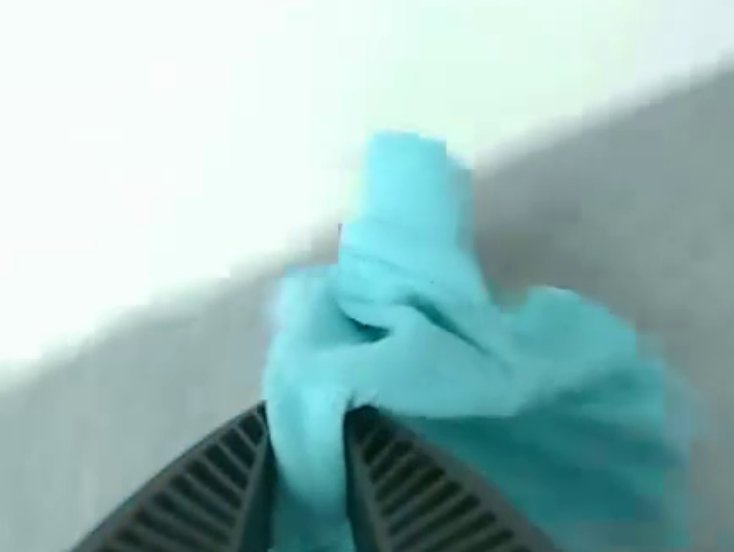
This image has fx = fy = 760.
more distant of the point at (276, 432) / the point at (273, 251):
point at (273, 251)
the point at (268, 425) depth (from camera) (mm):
124
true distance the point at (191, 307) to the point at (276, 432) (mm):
323
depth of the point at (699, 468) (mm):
326
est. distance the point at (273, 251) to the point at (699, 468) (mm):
246
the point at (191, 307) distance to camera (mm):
434
